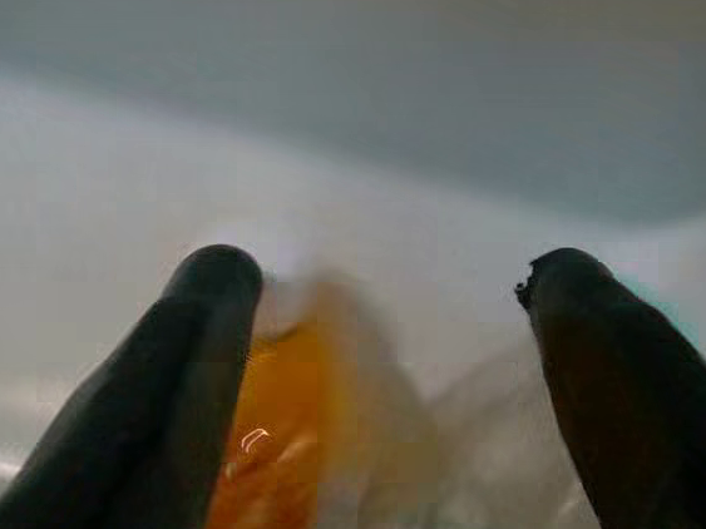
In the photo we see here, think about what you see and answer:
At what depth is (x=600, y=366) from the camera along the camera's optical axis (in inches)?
2.79

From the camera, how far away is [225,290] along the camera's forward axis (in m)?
0.080

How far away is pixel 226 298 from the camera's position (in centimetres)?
7.9

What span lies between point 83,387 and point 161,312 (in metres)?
0.014

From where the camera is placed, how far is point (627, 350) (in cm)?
6.8

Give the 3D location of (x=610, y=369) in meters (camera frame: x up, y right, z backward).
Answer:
(-0.014, 0.035, -0.069)

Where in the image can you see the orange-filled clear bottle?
[285, 443]

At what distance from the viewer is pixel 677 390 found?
62mm

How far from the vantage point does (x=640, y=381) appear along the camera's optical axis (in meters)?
0.064

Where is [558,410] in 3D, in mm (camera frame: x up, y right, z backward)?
(-24, 34, -84)

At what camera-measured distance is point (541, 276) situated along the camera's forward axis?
3.68 inches

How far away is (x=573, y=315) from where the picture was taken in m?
0.080
